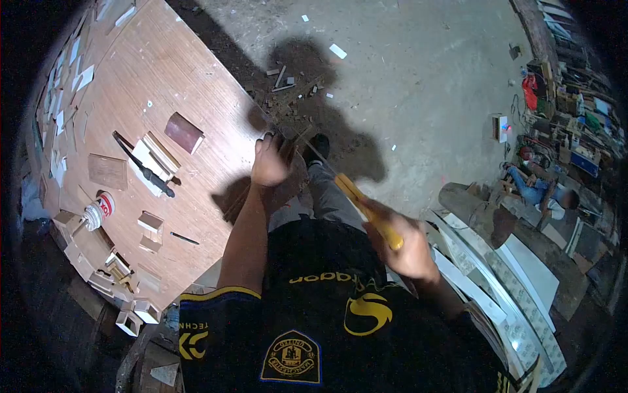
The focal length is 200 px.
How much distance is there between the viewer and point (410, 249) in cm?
24.9

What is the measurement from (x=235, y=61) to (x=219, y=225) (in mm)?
981

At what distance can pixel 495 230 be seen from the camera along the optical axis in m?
1.234

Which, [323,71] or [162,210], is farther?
[323,71]

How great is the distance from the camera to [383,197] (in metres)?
1.558

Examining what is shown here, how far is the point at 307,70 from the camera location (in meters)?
1.005

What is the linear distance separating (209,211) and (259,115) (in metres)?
0.293

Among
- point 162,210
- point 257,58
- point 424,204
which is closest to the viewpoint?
point 162,210

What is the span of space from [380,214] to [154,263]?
782mm

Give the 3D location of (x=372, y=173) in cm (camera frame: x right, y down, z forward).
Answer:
(34.5, -21.7, 142.8)

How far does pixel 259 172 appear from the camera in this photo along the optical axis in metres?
0.436

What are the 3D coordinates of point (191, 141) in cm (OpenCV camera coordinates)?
(-31.5, -14.5, 38.3)

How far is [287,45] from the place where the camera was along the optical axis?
2.946 feet

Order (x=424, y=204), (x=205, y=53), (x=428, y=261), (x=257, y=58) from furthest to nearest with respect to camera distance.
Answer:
(x=424, y=204) > (x=257, y=58) > (x=205, y=53) > (x=428, y=261)

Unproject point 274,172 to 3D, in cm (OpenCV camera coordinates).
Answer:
(-11.2, -6.9, 43.3)

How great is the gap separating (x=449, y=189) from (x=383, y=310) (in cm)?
185.8

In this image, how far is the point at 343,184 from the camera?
12.02 inches

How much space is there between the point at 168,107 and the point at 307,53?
93.8 centimetres

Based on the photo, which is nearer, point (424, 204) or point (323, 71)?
point (323, 71)

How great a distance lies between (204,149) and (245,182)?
0.141 meters

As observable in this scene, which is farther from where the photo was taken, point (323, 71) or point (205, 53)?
point (323, 71)

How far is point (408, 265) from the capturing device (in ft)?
0.838

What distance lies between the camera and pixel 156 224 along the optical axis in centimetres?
46.0
